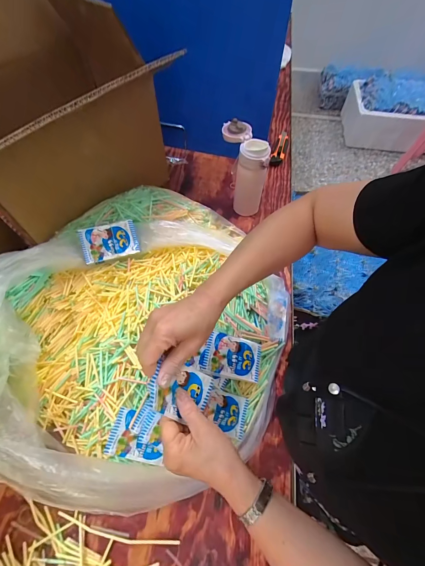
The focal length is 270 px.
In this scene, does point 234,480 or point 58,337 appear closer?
point 234,480

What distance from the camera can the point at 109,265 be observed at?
56.1 centimetres

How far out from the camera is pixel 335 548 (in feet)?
0.93

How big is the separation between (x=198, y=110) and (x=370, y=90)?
1.54 metres

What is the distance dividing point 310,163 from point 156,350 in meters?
1.89

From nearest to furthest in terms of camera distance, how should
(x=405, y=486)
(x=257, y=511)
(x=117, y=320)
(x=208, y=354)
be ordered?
1. (x=405, y=486)
2. (x=257, y=511)
3. (x=208, y=354)
4. (x=117, y=320)

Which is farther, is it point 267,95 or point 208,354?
point 267,95

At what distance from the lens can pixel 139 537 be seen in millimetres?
398

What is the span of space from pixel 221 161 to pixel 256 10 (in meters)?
0.47

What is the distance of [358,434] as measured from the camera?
0.24 meters

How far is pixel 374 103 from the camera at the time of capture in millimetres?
1638

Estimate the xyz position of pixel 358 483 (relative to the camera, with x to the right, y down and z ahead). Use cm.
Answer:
(12.2, 16.7, 22.7)

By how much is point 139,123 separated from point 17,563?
2.578ft

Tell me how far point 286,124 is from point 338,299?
0.61m

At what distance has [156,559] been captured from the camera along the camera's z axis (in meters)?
0.39

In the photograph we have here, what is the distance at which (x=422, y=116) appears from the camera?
1640 mm

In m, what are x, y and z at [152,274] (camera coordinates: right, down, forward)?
(-0.120, -0.018, 0.549)

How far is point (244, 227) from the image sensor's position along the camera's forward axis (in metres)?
0.69

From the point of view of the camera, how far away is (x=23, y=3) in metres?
0.57

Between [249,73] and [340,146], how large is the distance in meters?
1.58

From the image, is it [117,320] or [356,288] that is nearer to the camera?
[117,320]

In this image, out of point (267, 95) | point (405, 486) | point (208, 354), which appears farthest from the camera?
point (267, 95)

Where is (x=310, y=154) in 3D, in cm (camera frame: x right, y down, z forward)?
(66.3, -87.1, 185.3)
